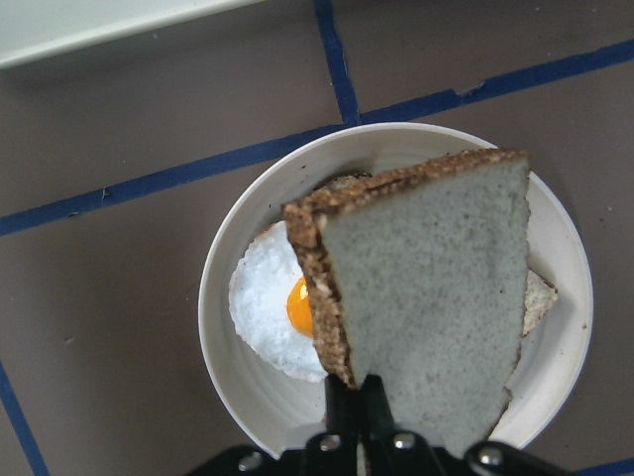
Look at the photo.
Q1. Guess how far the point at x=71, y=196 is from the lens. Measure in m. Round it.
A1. 0.25 meters

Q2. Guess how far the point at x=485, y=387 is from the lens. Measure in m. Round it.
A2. 0.18 meters

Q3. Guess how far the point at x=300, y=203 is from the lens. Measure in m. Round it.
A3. 0.13 meters

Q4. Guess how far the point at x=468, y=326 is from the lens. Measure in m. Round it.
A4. 0.17 meters

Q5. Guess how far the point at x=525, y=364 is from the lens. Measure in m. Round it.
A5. 0.25 meters

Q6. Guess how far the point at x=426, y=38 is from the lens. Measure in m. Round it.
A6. 0.23 meters

